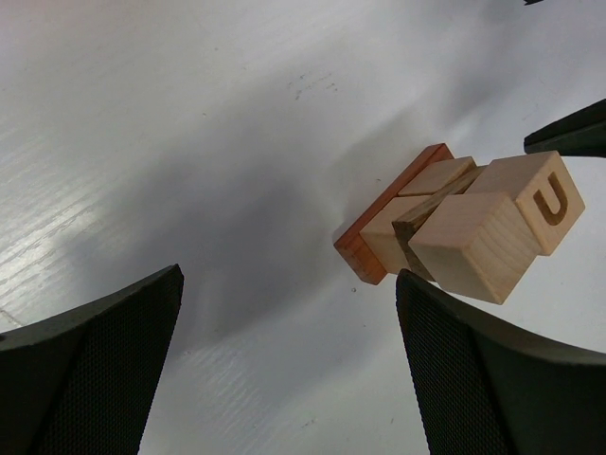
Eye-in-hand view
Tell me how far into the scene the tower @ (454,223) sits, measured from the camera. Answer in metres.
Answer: 0.140 m
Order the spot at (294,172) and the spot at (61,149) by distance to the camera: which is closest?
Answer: the spot at (61,149)
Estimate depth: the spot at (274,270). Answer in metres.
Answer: 0.192 m
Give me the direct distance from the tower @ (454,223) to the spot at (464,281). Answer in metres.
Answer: 0.023 m
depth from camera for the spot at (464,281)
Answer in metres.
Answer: 0.141 m
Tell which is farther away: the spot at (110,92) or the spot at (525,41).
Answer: the spot at (525,41)
